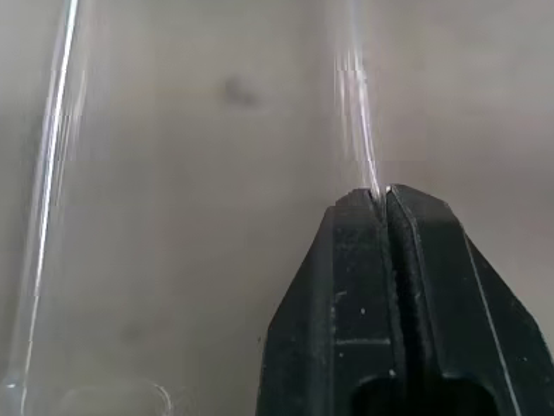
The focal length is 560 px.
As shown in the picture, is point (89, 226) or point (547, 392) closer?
point (547, 392)

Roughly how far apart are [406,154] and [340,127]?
0.048 feet

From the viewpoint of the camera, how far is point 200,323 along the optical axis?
0.100 metres

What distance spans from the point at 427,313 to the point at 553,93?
0.276 feet

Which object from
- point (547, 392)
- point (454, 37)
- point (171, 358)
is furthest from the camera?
point (454, 37)

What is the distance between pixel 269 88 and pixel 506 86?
5.3 cm

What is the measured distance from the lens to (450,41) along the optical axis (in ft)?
0.399

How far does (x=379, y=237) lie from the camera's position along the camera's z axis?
0.076 metres

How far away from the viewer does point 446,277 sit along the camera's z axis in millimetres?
65

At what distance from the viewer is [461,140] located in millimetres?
115

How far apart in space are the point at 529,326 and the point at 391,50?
77 mm

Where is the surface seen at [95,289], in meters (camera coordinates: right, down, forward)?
(-0.032, 0.014, 0.102)

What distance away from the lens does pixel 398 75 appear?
0.386 feet

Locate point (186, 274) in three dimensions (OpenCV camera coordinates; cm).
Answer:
(-1.6, 1.2, 10.3)

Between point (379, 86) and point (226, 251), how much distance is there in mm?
48

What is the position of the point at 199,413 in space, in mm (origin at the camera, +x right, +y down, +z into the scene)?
(-13, 34, 95)

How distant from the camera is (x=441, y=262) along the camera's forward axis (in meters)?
0.066

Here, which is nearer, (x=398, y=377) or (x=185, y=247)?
(x=398, y=377)

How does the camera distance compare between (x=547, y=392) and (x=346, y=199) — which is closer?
(x=547, y=392)

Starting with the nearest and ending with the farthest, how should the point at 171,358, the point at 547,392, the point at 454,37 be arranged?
the point at 547,392 → the point at 171,358 → the point at 454,37

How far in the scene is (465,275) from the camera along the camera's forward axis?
2.56 inches

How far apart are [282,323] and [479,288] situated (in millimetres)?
23

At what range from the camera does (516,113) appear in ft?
0.386
